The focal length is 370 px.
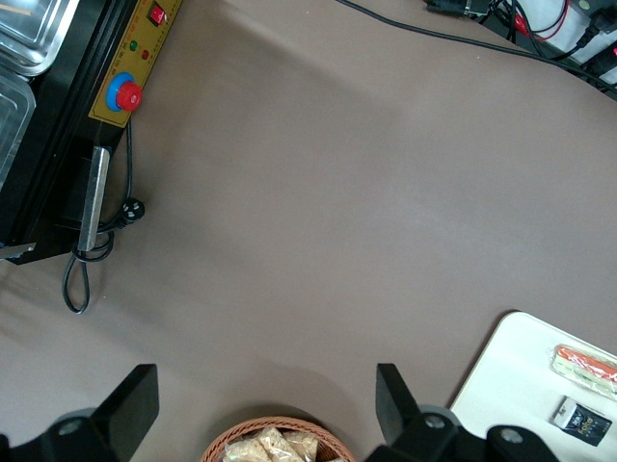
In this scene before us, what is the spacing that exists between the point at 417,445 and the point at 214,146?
1.816 ft

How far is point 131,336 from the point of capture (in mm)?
616

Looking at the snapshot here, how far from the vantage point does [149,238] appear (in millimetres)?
597

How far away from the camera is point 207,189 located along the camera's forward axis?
58.7 cm

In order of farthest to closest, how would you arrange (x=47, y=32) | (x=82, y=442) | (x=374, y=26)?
(x=374, y=26)
(x=47, y=32)
(x=82, y=442)

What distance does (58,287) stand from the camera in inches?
23.98

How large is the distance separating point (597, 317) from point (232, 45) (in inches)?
28.41

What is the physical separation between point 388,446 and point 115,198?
599 mm

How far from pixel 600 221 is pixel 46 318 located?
0.912m

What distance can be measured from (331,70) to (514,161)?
1.033 ft

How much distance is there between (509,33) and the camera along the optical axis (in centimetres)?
56.2

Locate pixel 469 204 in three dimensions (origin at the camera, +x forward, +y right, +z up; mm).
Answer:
(585, 249, 50)

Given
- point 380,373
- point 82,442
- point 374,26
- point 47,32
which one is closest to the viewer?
point 82,442

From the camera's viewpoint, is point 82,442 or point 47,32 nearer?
point 82,442

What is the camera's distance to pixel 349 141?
1.891ft

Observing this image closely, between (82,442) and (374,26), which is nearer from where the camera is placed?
(82,442)

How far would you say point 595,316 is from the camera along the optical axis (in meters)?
0.606

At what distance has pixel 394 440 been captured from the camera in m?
0.095

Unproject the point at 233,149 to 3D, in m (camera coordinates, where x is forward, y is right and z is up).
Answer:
(0.579, -0.120, 0.134)

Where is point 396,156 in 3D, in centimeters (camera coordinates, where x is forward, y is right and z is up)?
(57.7, 13.2, 12.3)

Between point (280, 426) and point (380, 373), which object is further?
point (280, 426)

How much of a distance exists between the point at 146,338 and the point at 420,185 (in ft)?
1.672

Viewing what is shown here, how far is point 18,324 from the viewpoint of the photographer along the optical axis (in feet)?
2.030
